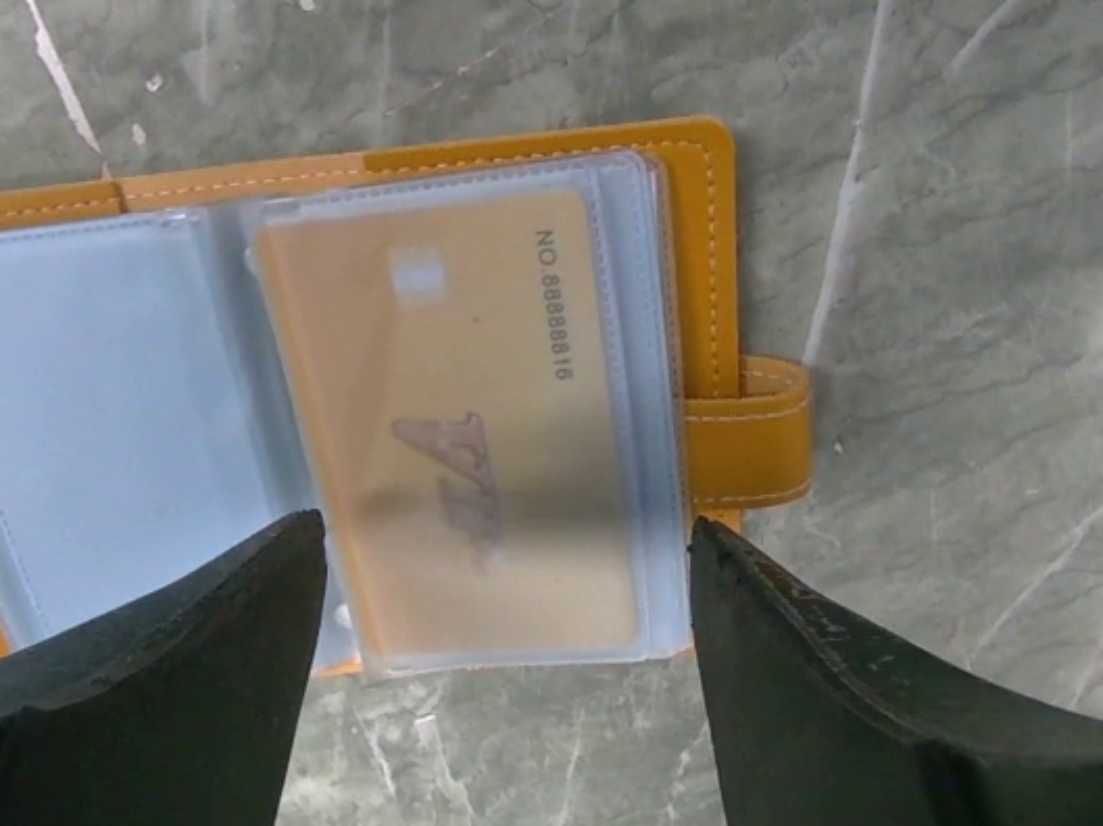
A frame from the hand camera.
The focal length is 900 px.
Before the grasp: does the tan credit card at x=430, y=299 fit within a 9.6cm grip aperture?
yes
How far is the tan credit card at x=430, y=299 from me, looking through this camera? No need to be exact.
It's 6in away.
